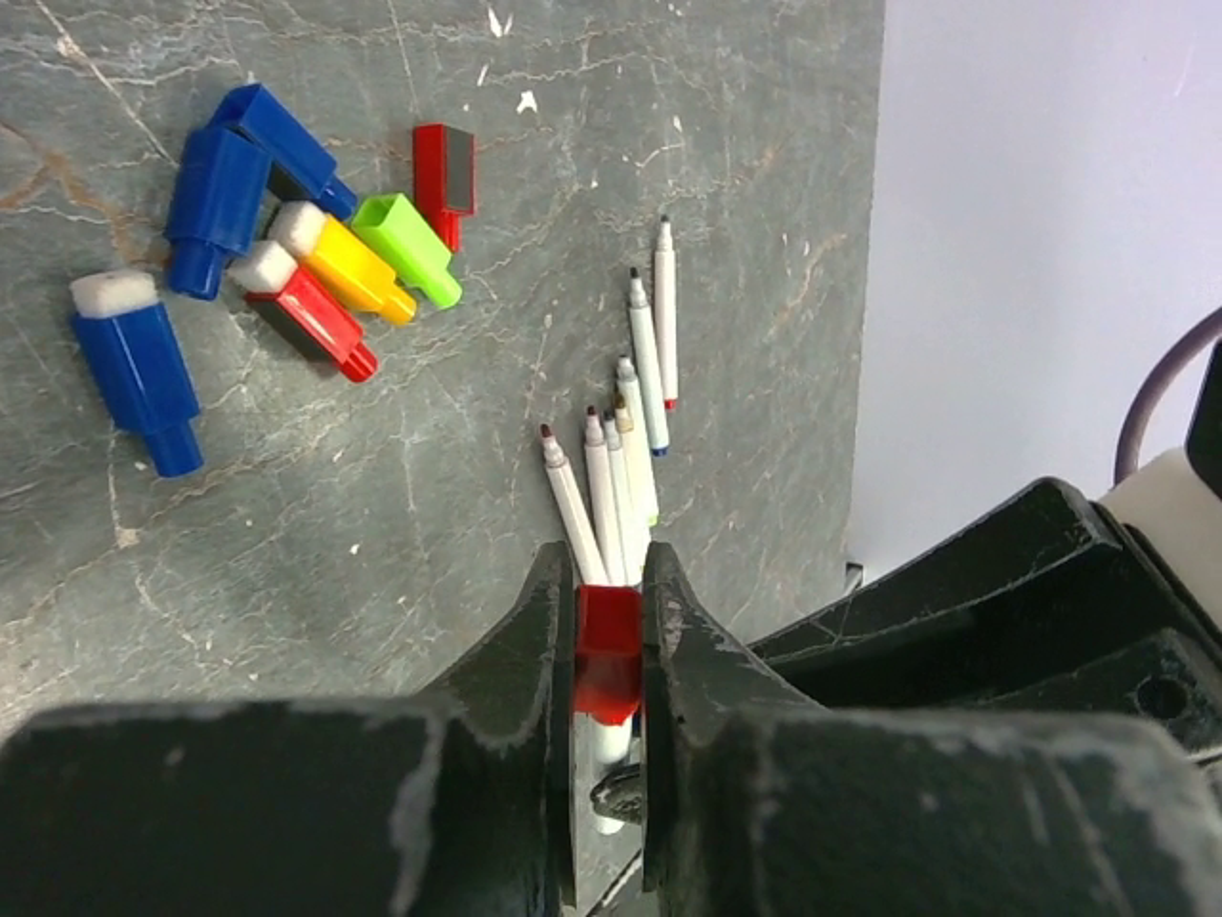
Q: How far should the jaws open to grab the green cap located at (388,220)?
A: Around 1.4 centimetres, I'd say.
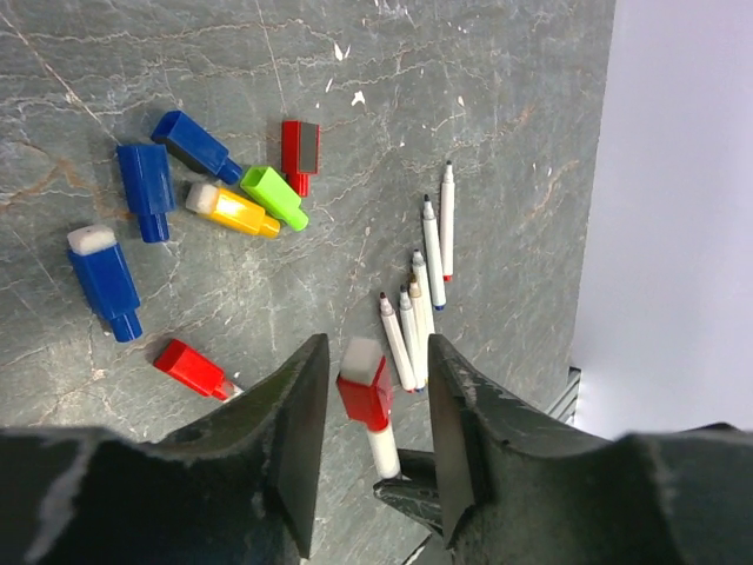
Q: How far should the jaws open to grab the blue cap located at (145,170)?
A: Around 1.5 centimetres, I'd say.
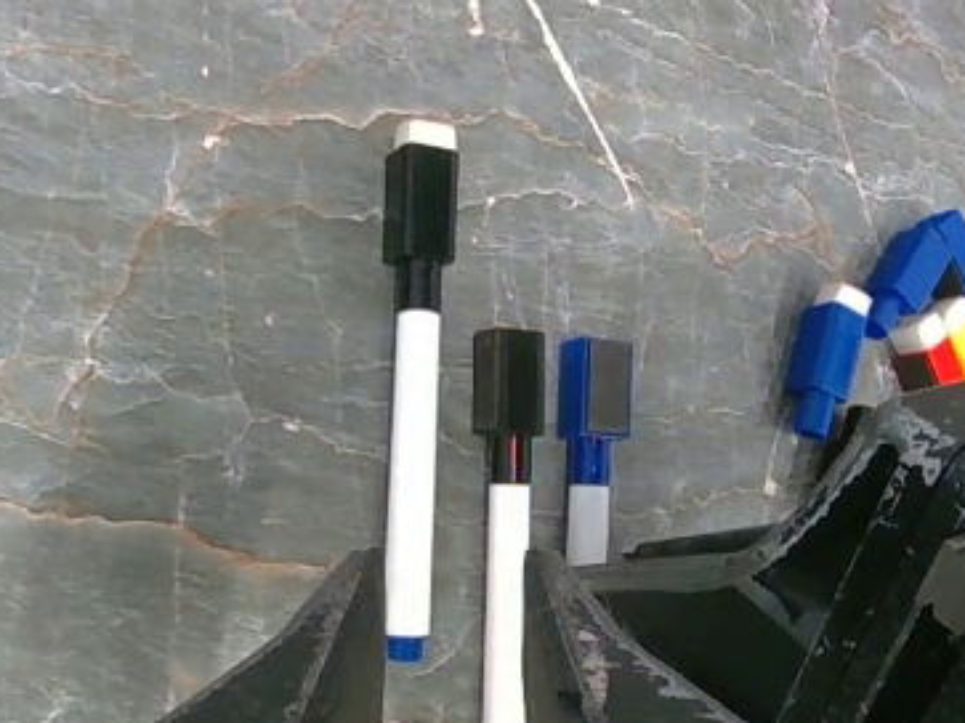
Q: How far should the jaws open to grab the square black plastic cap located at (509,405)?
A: Around 1.5 centimetres, I'd say.
